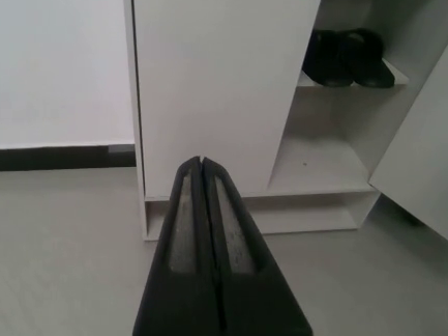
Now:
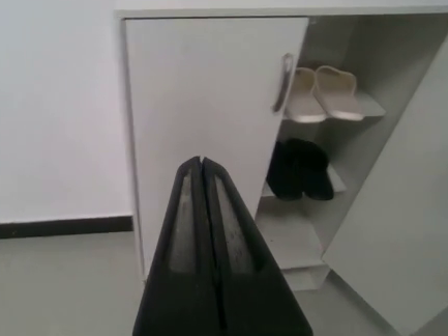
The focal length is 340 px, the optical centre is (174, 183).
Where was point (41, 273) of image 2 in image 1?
[23, 207]
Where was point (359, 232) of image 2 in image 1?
[428, 131]
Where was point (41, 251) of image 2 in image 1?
[24, 185]
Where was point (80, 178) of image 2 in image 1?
[69, 88]
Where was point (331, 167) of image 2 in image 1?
[386, 57]
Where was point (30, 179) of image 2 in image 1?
[9, 87]
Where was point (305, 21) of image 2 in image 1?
out of view
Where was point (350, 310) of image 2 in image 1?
[401, 255]
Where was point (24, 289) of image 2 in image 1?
[0, 225]
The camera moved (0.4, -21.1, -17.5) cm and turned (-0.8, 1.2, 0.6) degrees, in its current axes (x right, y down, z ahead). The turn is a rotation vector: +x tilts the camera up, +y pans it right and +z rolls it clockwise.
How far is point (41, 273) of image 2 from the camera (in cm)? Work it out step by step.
In image 1: (23, 207)
Lens distortion: small
Without the rotation = (23, 207) rotated by (0.8, -1.2, -0.6) degrees = (15, 204)
Disparity in y = 204 − 273 = -69 px
Pixels from centre = 204 − 183 = 21 px
Depth = (focal length × move down − pixels from centre × move ahead) / disparity = (340 × (-21.1) − 21 × (-17.5)) / (-69) = (-7174 − (-367.5)) / (-69) = -6806.5 / (-69) = 98.6 cm
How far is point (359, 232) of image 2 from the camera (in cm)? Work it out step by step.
In image 1: (428, 131)
Lens distortion: small
Without the rotation = (428, 131) rotated by (0.8, -1.2, -0.6) degrees = (417, 124)
Disparity in y = 124 − 232 = -108 px
Pixels from centre = 124 − 183 = -59 px
Depth = (focal length × move down − pixels from centre × move ahead) / disparity = (340 × (-21.1) − (-59) × (-17.5)) / (-108) = (-7174 − 1032.5) / (-108) = -8206.5 / (-108) = 76.0 cm
